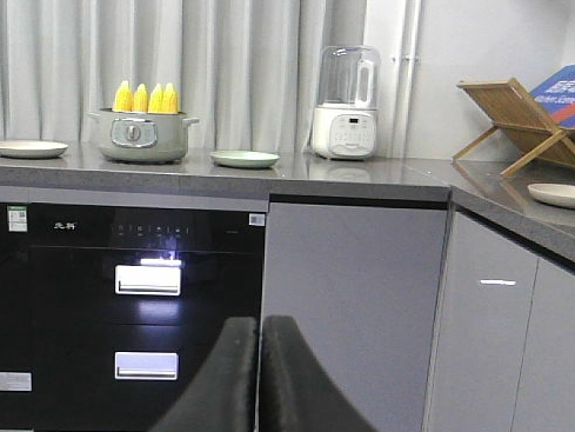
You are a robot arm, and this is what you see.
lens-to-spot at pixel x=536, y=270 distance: 3.6 ft
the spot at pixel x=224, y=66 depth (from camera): 6.5 ft
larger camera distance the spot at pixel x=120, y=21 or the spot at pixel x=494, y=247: the spot at pixel x=120, y=21
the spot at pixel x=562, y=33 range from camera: 6.8 ft
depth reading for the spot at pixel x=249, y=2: 6.2 ft
